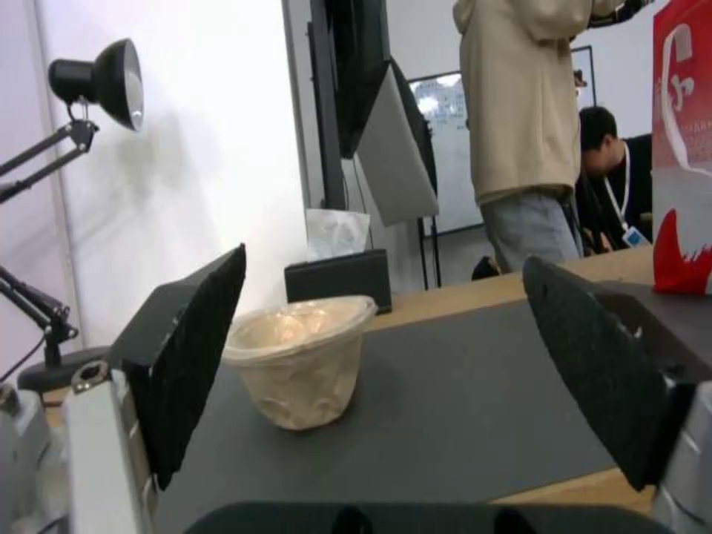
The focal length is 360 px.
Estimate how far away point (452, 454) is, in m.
0.243
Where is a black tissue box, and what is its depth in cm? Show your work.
Pixel: (337, 277)
Edge pixels: (286, 290), (389, 280)
Size in the image = √((389 - 286)² + (290 - 280)²) = 103 px
True size ≈ 19.2 cm
Distance = focal length · true size / size in the image = 360 · 19.2 / 103 = 67.1 cm
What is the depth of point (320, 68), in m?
0.980
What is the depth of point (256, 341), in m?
0.373
